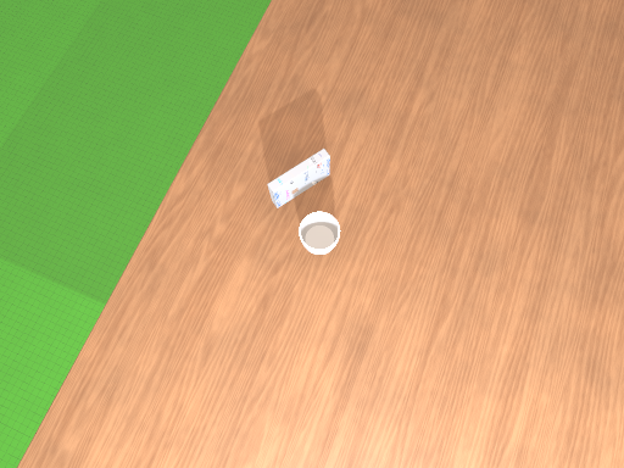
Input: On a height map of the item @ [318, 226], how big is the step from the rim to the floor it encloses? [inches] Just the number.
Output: 1.3
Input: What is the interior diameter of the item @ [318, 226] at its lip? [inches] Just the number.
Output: 1.7
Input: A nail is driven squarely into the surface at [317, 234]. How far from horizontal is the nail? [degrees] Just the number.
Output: 89
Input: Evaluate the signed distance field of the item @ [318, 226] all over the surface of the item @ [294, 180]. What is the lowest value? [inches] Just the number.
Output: 1.6
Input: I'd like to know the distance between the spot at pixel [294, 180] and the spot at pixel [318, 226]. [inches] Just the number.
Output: 2.6
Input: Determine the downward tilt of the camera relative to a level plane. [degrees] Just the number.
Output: 73
